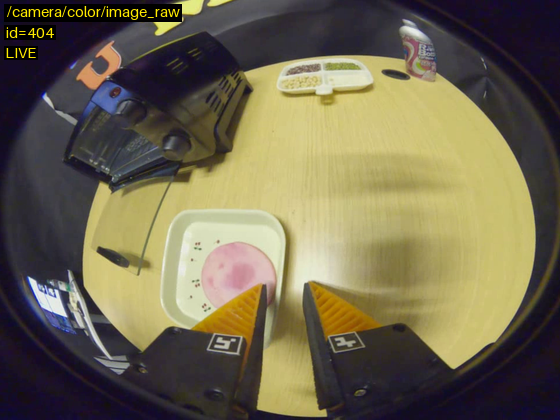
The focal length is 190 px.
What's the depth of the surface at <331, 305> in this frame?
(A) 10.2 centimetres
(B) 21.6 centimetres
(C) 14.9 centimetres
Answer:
A
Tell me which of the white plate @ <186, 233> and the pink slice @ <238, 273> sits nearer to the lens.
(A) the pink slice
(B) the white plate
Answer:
A
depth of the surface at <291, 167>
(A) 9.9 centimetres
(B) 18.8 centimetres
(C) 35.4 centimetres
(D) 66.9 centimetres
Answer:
B
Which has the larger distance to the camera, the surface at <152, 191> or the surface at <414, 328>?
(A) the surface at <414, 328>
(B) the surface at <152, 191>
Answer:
B
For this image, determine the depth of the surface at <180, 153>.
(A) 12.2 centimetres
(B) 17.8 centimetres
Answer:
B
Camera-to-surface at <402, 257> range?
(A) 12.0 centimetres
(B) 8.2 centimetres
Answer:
A
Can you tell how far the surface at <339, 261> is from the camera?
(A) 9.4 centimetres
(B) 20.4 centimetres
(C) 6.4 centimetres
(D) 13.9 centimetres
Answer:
D
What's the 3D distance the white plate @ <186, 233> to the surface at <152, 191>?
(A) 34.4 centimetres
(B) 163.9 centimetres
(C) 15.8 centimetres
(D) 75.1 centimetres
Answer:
C
